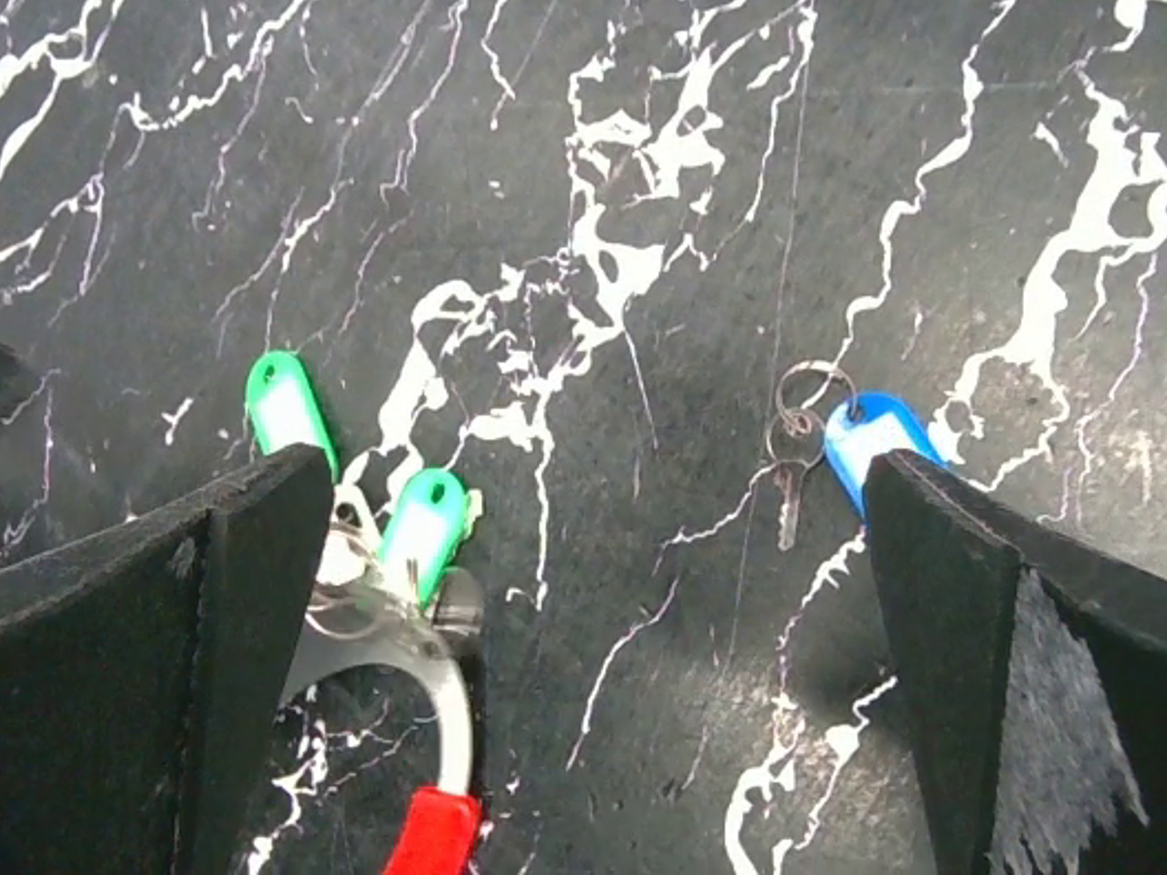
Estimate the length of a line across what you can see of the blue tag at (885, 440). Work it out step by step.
Real size ≈ 2.1 cm
Opposite edges: (836, 473), (915, 420)
Apparent size = √((915 − 836)² + (473 − 420)²) = 95 px
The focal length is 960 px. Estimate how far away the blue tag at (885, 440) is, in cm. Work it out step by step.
Depth = focal length × real size / apparent size = 960 × 2.1 / 95 = 21.2 cm
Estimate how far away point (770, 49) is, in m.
0.243
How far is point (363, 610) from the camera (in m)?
0.253
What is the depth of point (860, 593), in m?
0.215
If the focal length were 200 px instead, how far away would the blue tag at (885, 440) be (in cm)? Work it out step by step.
Depth = focal length × real size / apparent size = 200 × 2.1 / 95 = 4.4 cm
